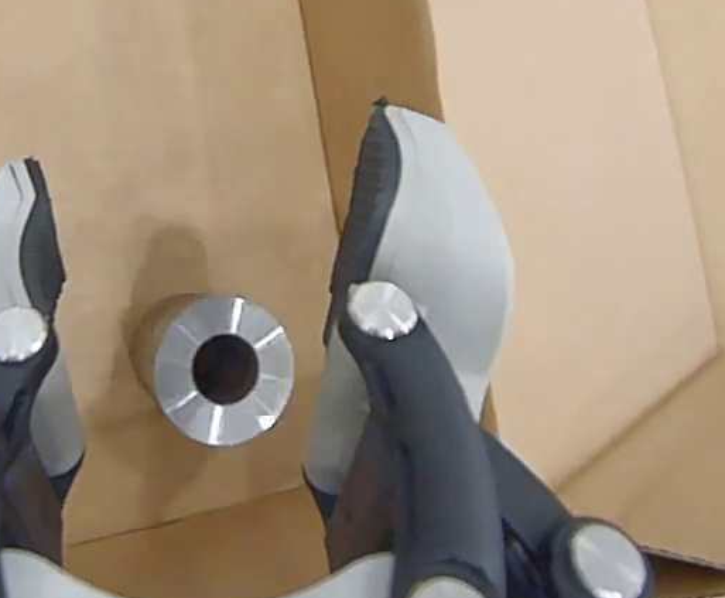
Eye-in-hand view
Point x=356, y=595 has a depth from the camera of 7 centimeters.
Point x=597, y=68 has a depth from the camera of 27 centimeters.
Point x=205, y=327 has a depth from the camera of 18 centimeters.
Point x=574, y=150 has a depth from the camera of 24 centimeters.
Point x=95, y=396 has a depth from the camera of 21 centimeters.
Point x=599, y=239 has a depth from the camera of 25 centimeters.
